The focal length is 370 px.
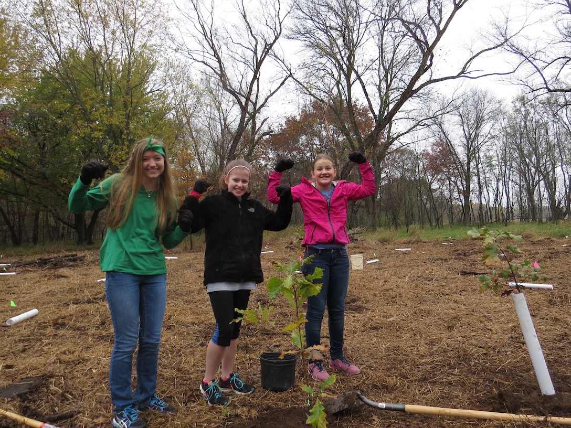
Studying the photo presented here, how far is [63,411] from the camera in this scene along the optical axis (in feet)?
8.25

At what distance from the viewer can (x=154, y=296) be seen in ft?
7.77

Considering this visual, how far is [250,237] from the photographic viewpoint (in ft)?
8.63

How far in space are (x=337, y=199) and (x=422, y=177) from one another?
34998mm

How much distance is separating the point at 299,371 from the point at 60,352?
94.2 inches

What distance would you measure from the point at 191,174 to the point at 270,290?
611 inches

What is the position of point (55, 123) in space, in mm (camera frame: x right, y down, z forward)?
(-12204, -4801, 19422)

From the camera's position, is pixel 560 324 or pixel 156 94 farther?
pixel 156 94

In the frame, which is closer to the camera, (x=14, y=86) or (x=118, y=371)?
(x=118, y=371)

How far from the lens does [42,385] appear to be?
2.89 metres

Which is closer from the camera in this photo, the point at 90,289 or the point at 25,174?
the point at 90,289

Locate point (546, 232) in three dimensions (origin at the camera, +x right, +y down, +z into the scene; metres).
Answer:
(9.85, 0.70, 13.82)

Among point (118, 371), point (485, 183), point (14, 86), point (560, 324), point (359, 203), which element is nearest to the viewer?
point (118, 371)

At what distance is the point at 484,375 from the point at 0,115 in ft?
61.8

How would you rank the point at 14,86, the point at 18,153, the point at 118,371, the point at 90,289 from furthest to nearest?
1. the point at 18,153
2. the point at 14,86
3. the point at 90,289
4. the point at 118,371

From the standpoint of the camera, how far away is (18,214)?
2744cm

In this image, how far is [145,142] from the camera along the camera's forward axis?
8.11 feet

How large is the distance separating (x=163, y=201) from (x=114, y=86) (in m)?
18.9

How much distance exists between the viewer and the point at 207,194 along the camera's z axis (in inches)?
591

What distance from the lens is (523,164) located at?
102 ft

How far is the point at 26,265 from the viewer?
11070mm

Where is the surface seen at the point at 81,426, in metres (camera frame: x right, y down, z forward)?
(-1.29, 1.34, 2.32)

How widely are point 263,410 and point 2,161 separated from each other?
64.4ft
